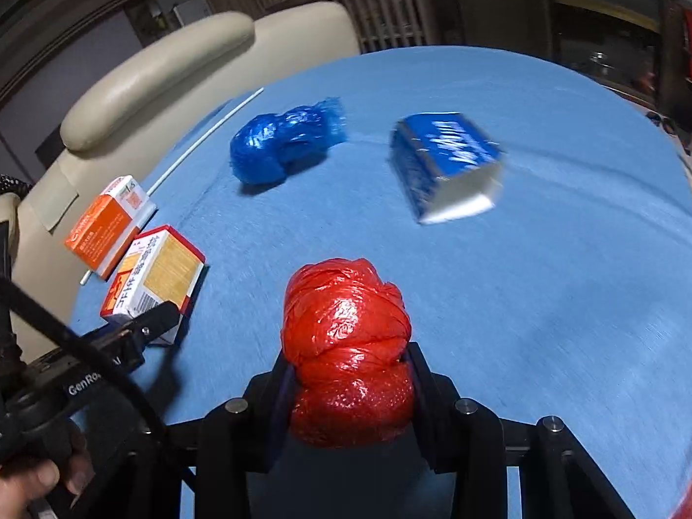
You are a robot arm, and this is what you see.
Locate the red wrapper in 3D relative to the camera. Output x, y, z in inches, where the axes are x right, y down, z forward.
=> (0.0, 0.7, 3.8)
